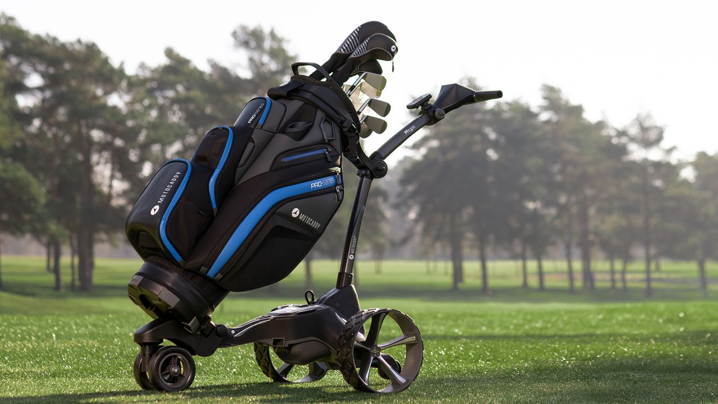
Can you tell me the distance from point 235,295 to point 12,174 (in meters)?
18.4

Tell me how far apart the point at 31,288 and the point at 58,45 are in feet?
54.7

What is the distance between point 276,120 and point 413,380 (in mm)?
2158

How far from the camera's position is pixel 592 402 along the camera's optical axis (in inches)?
184

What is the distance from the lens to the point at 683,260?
7056 centimetres

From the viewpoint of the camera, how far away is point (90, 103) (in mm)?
43406

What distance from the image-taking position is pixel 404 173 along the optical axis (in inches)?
2482

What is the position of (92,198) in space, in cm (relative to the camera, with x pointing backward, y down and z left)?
(-4628, -20, 1691)

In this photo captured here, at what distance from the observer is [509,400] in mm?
4625

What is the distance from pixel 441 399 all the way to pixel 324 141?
6.34 ft

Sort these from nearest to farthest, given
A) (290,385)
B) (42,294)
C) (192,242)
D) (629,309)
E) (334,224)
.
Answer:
(192,242) → (290,385) → (629,309) → (42,294) → (334,224)

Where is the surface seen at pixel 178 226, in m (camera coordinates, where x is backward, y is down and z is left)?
(-4.54, 0.15, 1.12)

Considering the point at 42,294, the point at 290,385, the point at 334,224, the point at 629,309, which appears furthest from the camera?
the point at 334,224

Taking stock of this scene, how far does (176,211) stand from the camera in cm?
453

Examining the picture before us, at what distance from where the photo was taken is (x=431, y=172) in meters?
61.6

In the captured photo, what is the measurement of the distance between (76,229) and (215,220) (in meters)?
42.3

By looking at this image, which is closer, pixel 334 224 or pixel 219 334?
pixel 219 334

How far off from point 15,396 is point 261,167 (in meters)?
2.07

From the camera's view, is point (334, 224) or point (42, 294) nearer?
point (42, 294)

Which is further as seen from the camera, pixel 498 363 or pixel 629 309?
pixel 629 309

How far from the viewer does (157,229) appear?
4473 mm

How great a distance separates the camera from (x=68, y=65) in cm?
4372

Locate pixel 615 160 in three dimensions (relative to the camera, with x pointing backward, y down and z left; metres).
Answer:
(-66.00, -3.74, -23.25)
